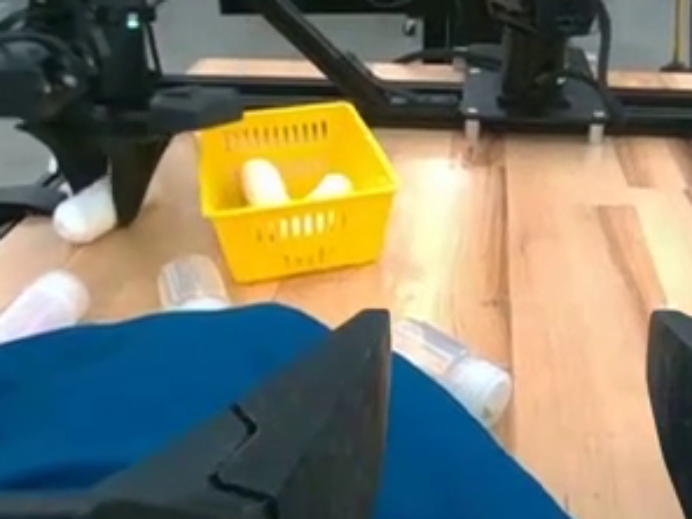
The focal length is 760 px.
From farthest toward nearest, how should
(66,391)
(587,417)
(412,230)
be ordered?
1. (412,230)
2. (587,417)
3. (66,391)

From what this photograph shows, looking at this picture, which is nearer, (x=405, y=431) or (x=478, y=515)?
(x=478, y=515)

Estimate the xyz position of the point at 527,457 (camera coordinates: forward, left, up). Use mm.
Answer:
(341, -83, -90)

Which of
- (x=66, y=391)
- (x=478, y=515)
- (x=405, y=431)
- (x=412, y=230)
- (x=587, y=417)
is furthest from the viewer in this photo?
(x=412, y=230)

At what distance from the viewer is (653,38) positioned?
3.202 m

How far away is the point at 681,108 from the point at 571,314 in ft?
1.078

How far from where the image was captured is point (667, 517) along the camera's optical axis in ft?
1.002

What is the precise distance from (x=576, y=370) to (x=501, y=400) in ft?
0.174

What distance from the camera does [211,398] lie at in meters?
0.248

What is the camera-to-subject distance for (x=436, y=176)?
1.934 feet

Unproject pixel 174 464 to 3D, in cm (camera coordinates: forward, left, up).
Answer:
(6.7, 1.4, -1.7)

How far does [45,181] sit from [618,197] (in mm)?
435

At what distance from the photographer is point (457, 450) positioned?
0.233 metres

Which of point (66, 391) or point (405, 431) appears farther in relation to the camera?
point (66, 391)

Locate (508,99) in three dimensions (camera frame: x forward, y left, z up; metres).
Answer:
(0.653, -0.145, 0.142)

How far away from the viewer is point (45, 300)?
42.4cm

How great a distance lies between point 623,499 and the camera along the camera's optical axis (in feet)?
1.036

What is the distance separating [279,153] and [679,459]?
1.601 feet

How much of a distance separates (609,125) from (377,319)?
23.57 inches

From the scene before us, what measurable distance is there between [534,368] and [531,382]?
0.036ft

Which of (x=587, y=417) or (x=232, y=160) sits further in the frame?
(x=232, y=160)

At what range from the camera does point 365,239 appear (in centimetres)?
47.4

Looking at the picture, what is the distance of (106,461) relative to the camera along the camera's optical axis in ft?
0.753
